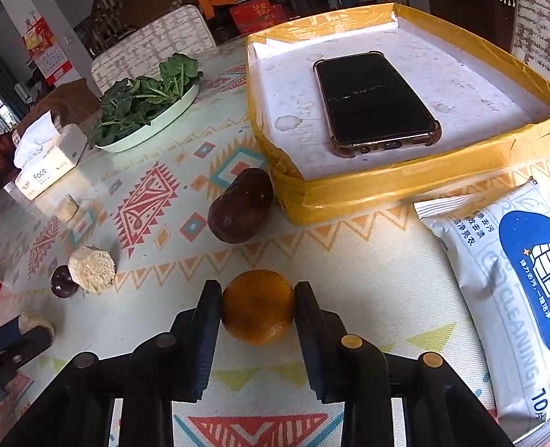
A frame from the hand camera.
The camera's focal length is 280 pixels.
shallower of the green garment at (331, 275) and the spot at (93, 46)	no green garment in this image
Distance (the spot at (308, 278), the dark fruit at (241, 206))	5.2 cm
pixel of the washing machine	can't see any washing machine
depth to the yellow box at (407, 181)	12.3 cm
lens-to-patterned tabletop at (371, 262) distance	13.2 cm
